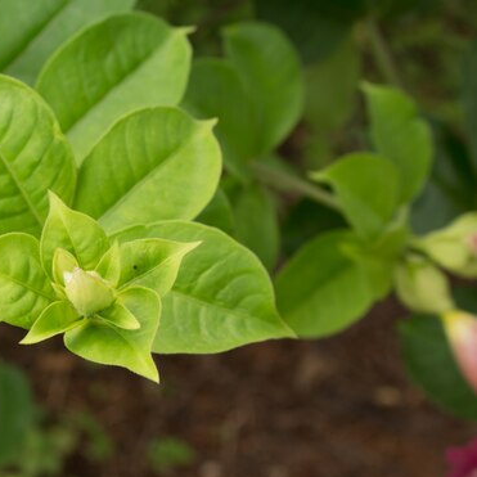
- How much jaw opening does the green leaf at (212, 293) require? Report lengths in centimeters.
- about 4.4 centimetres
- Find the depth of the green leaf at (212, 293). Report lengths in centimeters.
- about 45.4 centimetres
